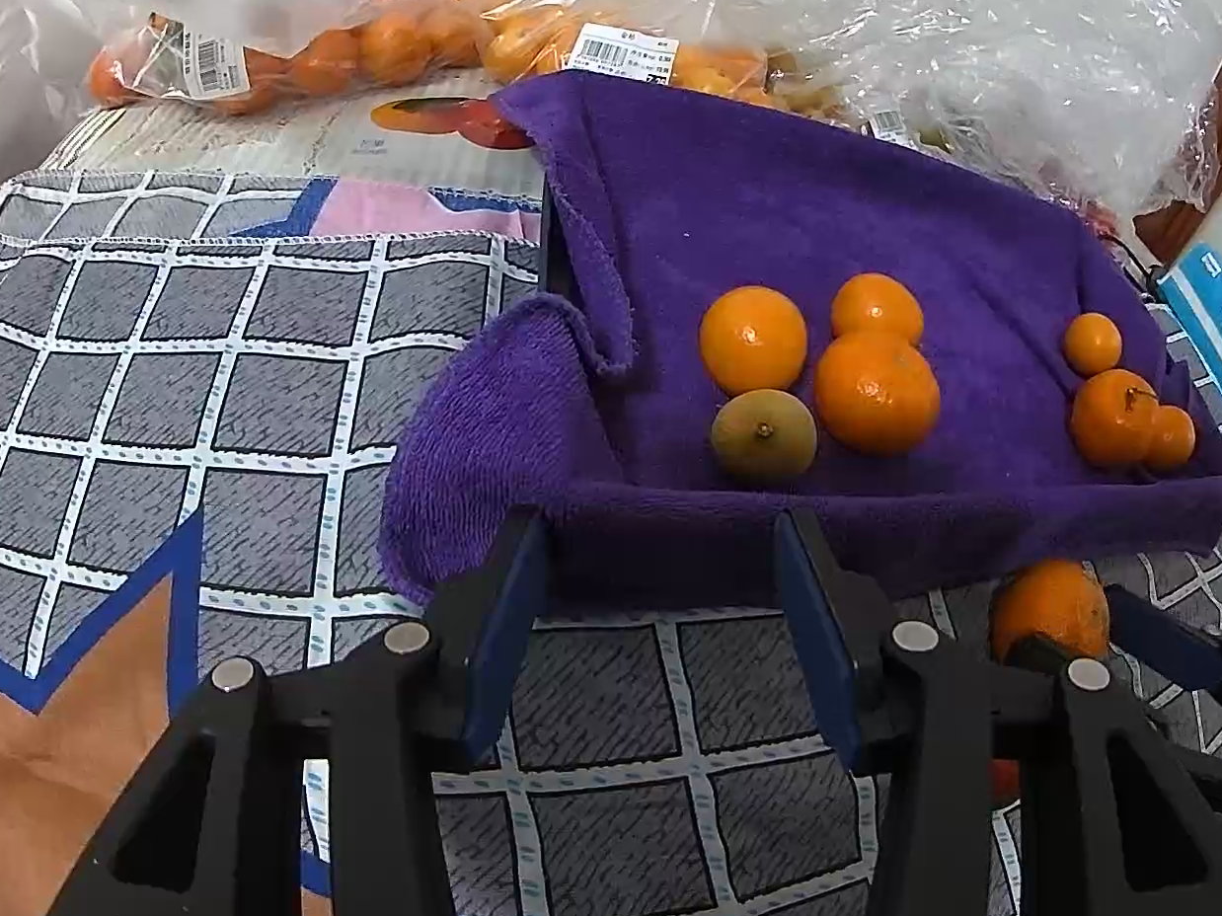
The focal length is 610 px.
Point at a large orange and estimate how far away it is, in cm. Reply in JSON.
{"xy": [877, 392], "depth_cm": 16.8}
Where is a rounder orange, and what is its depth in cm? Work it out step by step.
Location: (750, 335)
Edges: (699, 344), (806, 332)
Size in pixels = √((806 − 699)² + (344 − 332)²) = 108 px
Physical size ≈ 3.2 cm
Depth = focal length × physical size ÷ size in pixels = 610 × 3.2 ÷ 108 = 18.1 cm
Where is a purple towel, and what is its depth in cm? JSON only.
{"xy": [684, 196], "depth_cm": 25.1}
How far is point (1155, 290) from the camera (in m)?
0.363
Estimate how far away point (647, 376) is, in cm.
18.2
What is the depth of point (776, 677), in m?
0.134
